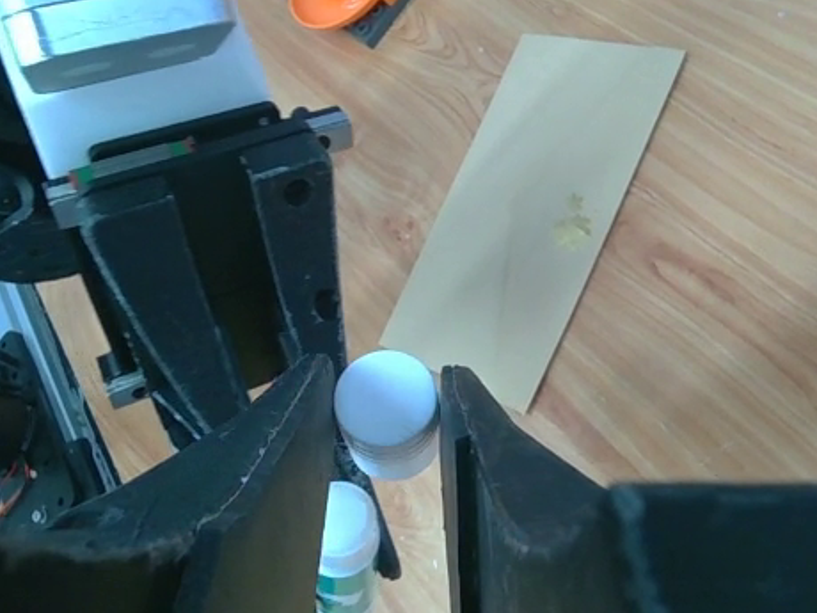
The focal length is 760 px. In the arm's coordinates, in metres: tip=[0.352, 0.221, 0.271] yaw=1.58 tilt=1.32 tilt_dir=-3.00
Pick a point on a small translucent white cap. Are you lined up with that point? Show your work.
Small translucent white cap: at (388, 391)
Going straight down, the gripper lands at: (384, 377)
Offset right in the picture ≈ 0.004 m
Offset up in the picture ≈ -0.005 m
Picture right, in the arm's axes = (cos(yaw), sin(yaw)) = (cos(1.58), sin(1.58)) = (-0.009, 1.000)
Picture up, in the arm's axes = (-sin(yaw), cos(yaw)) = (-1.000, -0.009)
Move = offset right × picture right + offset up × picture up = 0.004 × (-0.009, 1.000) + (-0.005) × (-1.000, -0.009) = (0.005, 0.004) m
New position = tip + move = (0.352, 0.221) + (0.005, 0.004) = (0.357, 0.225) m
Length of the move = √(0.005² + 0.004²) = 0.006 m
Lined up (within 0.02 m)? 0.006 < 0.02, so yes
